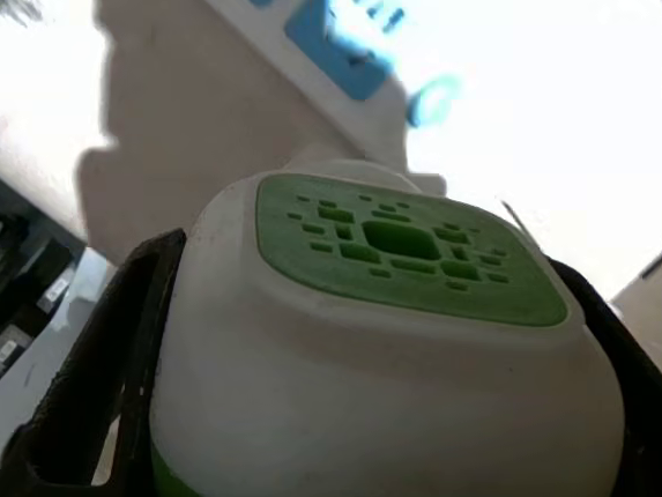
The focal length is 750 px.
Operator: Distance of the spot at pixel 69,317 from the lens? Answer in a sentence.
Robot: In this image, the depth of the spot at pixel 69,317 is roughly 840 mm.
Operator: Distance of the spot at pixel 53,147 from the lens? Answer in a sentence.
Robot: In this image, the depth of the spot at pixel 53,147 is roughly 260 mm.
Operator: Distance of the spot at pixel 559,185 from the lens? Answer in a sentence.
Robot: In this image, the depth of the spot at pixel 559,185 is roughly 289 mm.
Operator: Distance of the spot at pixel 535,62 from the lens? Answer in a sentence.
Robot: In this image, the depth of the spot at pixel 535,62 is roughly 274 mm.
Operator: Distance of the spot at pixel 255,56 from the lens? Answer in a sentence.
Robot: In this image, the depth of the spot at pixel 255,56 is roughly 259 mm.
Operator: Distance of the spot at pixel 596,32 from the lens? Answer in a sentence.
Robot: In this image, the depth of the spot at pixel 596,32 is roughly 273 mm.
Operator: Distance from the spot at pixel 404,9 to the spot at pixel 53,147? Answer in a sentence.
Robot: The spot at pixel 53,147 and the spot at pixel 404,9 sit about 128 mm from each other.
